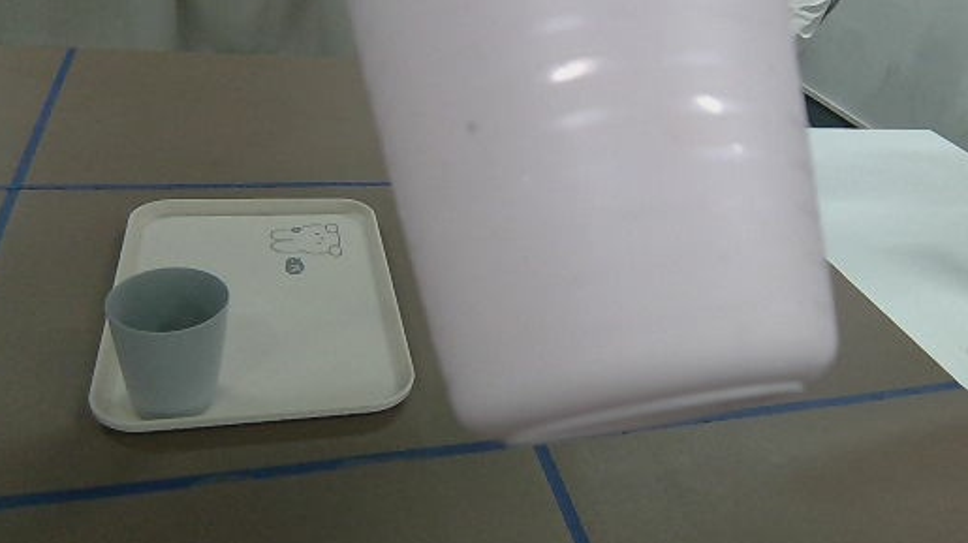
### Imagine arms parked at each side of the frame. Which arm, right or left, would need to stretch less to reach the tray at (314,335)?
Left

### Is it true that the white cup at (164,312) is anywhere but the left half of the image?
No

